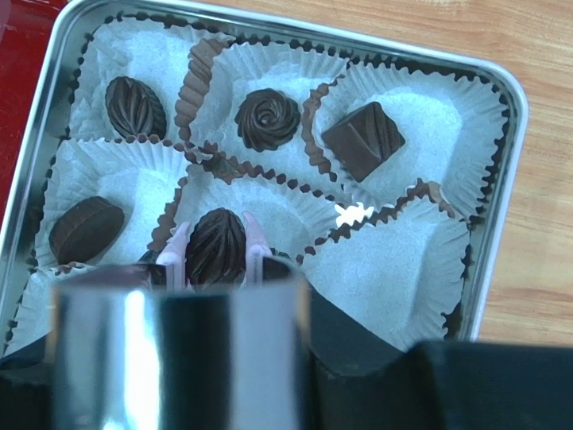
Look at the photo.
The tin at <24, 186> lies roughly 4.0 inches from the fingertips.
